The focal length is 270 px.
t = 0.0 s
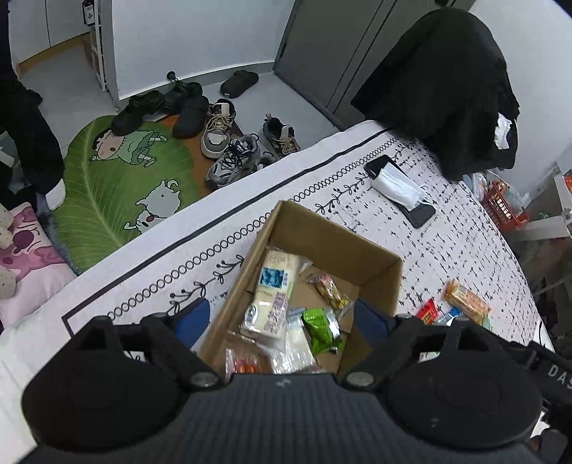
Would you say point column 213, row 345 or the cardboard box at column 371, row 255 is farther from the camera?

cardboard box at column 371, row 255

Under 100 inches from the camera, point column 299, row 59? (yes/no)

yes

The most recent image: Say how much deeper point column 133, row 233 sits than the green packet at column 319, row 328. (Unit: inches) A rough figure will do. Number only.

18

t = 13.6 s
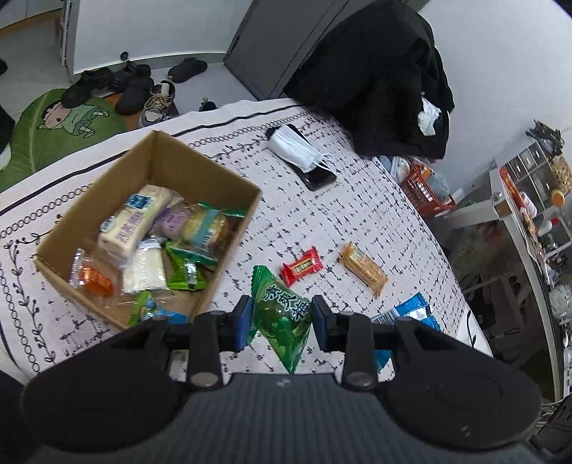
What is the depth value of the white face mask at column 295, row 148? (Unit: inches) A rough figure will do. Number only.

17

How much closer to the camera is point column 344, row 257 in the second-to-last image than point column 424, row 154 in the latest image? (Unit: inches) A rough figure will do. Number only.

15

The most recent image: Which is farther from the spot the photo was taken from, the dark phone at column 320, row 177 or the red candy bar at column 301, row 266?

dark phone

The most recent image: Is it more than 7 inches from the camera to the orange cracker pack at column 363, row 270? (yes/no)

yes

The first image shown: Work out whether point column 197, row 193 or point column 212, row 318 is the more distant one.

point column 197, row 193

